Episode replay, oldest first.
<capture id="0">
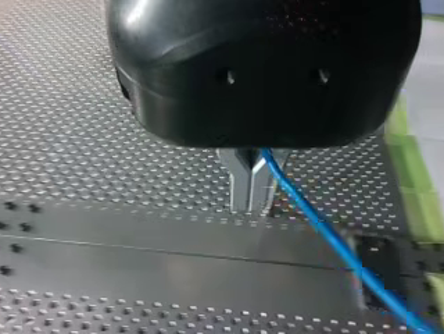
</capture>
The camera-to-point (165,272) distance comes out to 19.5 in.
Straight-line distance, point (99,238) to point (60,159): 6.0 in.
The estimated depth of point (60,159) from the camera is 23.8 in.
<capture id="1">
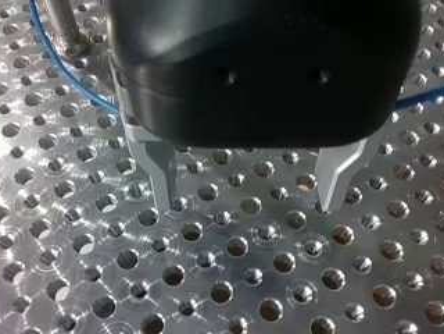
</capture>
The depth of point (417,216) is 7.2 in.
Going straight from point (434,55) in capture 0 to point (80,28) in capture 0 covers 28.8 in.
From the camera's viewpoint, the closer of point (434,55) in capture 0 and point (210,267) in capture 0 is point (210,267) in capture 0.
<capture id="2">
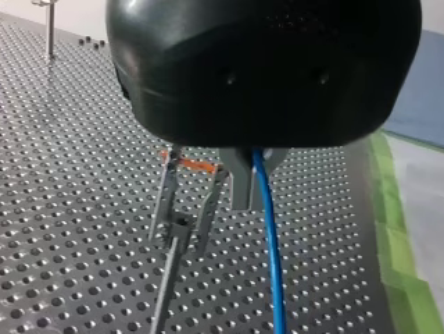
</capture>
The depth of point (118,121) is 23.0 in.
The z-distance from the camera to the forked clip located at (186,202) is 18.1 in.
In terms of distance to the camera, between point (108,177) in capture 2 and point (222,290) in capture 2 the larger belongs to point (108,177) in capture 2.
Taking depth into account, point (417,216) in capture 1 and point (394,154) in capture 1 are 1.2 in apart.
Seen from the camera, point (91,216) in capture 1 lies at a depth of 7.1 in.
